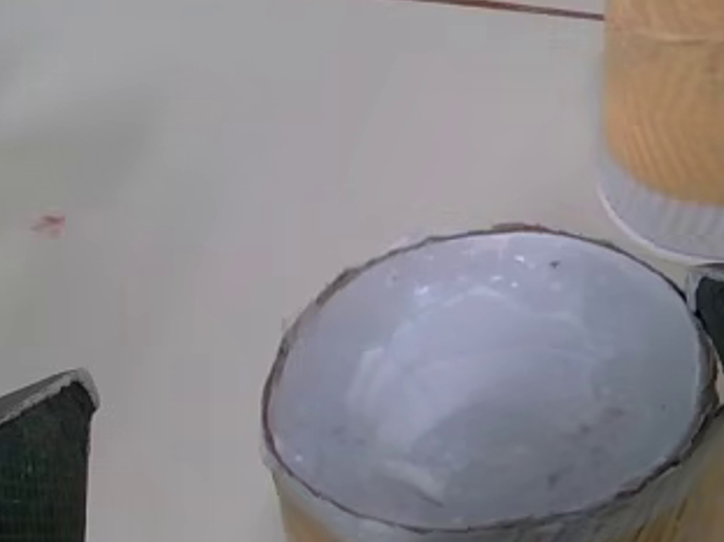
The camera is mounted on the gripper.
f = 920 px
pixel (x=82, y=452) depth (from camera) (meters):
0.10
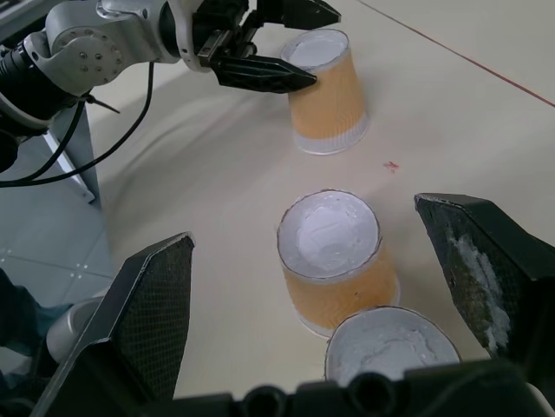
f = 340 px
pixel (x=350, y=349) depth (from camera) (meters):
0.14
